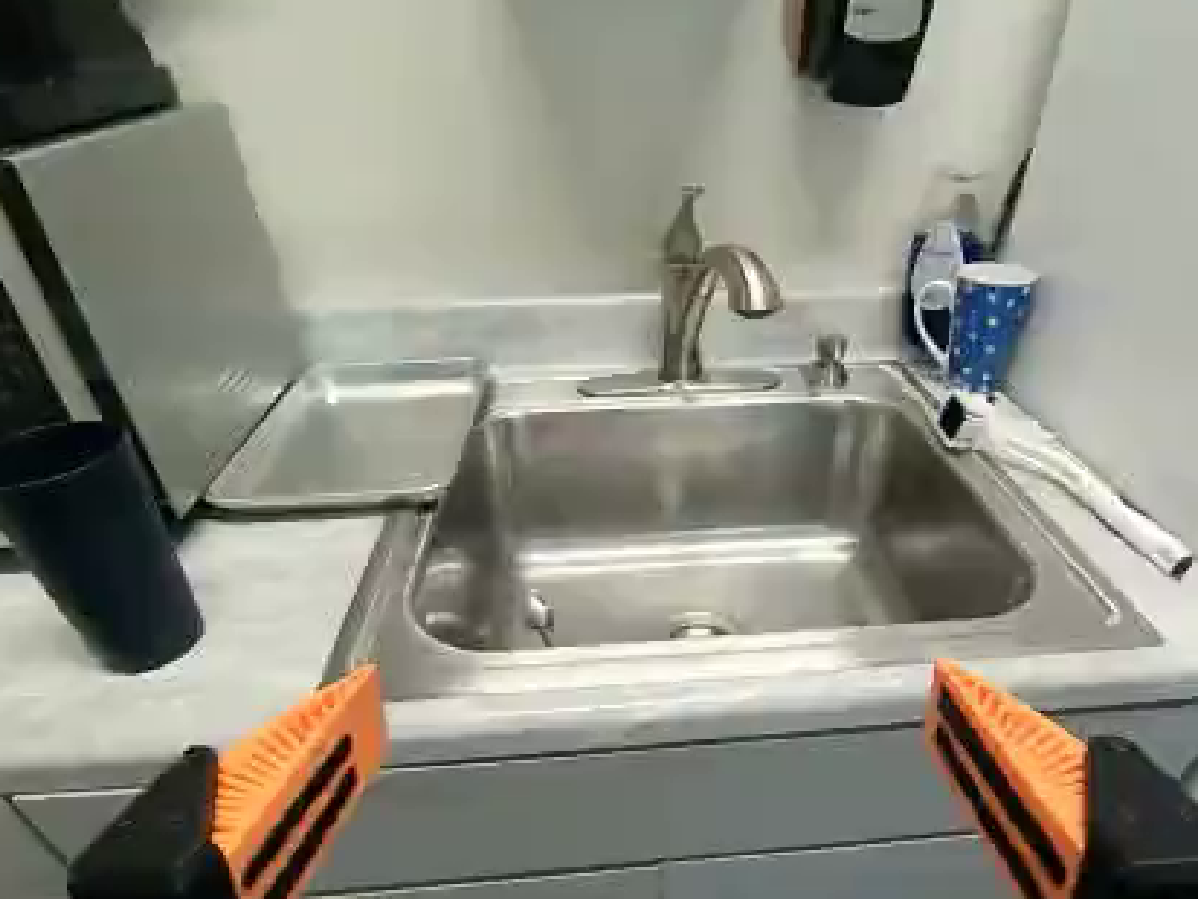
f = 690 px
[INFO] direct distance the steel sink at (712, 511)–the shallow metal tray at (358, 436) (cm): 45
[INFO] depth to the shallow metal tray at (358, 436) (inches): 31
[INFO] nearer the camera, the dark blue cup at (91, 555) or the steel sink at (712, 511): dark blue cup
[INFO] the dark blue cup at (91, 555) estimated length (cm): 18
